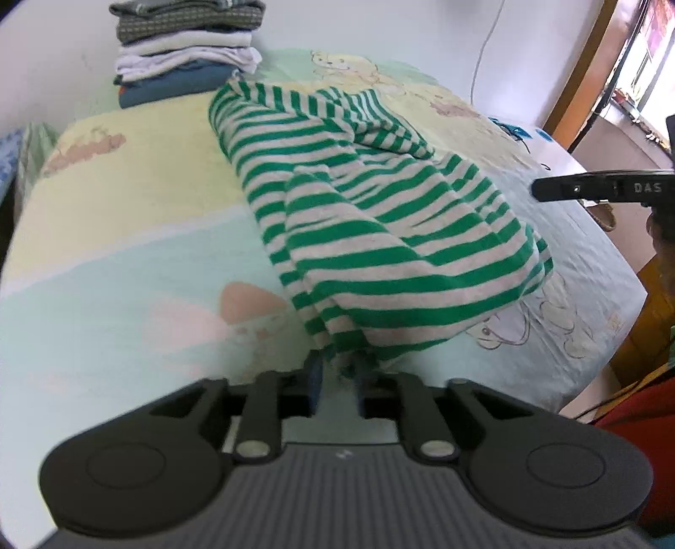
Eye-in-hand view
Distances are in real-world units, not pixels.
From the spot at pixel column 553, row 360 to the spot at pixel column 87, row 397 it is 14 inches.
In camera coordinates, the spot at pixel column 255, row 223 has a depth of 10 inches.
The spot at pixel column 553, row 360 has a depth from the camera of 9 inches.
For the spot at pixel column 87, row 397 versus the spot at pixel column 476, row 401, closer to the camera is the spot at pixel column 476, row 401.
